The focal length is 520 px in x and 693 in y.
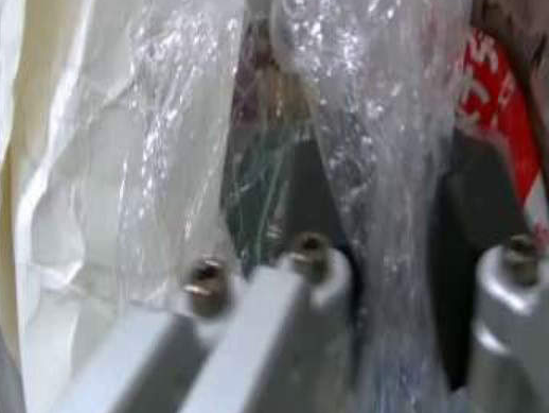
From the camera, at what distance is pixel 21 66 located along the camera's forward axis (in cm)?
14.3

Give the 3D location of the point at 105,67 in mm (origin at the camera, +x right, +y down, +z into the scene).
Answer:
(-42, -27, 136)

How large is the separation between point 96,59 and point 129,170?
0.02 m

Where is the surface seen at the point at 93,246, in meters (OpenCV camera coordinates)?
(-0.043, 0.007, 0.134)

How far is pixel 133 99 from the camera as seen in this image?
5.32 inches

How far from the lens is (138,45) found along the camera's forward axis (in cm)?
13.6

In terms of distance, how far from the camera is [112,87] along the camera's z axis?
135 millimetres

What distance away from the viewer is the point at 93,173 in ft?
0.44

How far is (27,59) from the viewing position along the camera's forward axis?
14.3 centimetres

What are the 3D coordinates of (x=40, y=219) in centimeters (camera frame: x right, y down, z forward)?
(-5.6, 0.2, 13.5)

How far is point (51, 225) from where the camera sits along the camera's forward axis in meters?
0.14

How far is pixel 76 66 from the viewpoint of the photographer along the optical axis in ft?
0.46

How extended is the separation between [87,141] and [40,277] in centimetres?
2.7

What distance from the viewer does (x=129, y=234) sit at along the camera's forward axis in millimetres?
135

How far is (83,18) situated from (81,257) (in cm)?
4.6
